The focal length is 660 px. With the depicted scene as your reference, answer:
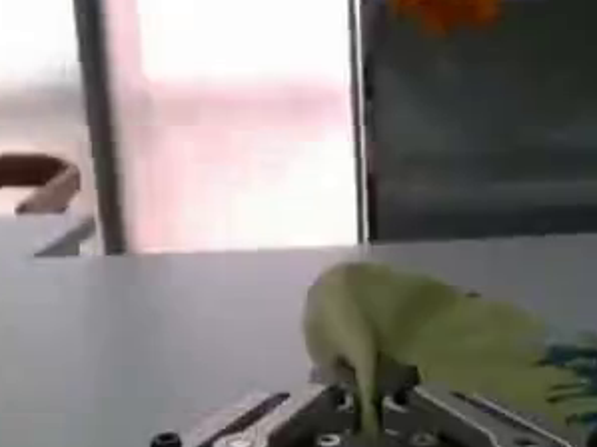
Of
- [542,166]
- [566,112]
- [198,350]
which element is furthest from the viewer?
[566,112]

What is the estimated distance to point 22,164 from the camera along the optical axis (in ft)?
5.825

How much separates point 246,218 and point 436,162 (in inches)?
24.37

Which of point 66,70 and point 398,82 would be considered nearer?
point 398,82

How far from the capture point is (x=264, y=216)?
1814 millimetres

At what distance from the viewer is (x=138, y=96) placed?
1.784 metres

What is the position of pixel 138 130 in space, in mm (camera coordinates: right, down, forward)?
(-432, -253, 1805)

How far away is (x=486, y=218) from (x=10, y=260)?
1.095 metres

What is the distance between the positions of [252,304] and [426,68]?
110.2cm

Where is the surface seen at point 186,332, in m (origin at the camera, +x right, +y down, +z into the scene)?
(-0.077, 0.075, 0.460)

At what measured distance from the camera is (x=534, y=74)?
1.461 meters

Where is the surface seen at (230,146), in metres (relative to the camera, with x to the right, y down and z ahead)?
(-0.181, -0.207, 1.780)

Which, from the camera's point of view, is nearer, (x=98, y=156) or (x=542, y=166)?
(x=542, y=166)

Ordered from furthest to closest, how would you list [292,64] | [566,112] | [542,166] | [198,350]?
[292,64], [566,112], [542,166], [198,350]

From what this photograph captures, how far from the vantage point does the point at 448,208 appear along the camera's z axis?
1.163 metres

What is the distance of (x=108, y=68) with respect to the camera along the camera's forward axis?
1.777 m

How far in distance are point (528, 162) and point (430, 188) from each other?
11.10 inches

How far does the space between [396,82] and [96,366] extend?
3.916 ft

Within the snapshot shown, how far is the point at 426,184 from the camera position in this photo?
1.207 meters

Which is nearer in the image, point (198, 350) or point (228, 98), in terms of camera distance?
point (198, 350)

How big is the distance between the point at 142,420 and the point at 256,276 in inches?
8.92

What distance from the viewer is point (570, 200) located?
1133mm

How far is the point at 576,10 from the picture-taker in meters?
1.419
